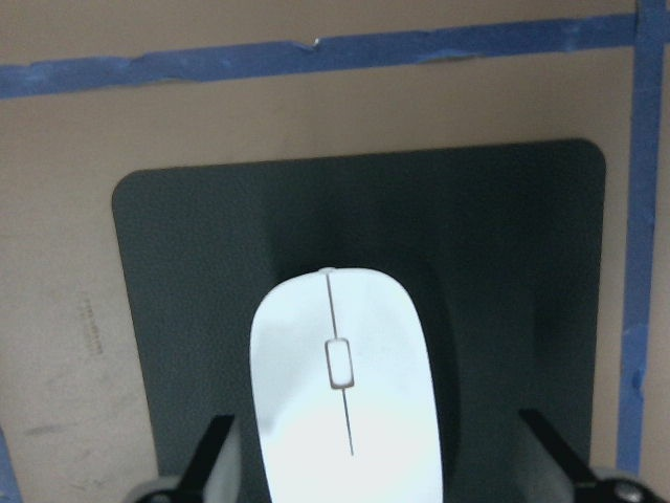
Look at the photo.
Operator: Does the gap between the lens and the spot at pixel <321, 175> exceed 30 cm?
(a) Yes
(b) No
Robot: b
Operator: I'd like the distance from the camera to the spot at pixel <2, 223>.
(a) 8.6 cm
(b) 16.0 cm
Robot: b
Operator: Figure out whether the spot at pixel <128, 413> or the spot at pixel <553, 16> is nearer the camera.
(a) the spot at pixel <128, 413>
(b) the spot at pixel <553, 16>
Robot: b
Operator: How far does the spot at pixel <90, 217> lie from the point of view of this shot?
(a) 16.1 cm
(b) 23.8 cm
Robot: a
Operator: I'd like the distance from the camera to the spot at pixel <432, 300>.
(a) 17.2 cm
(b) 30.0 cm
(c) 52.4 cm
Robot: a
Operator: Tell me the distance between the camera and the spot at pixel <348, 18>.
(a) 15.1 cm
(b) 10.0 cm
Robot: a
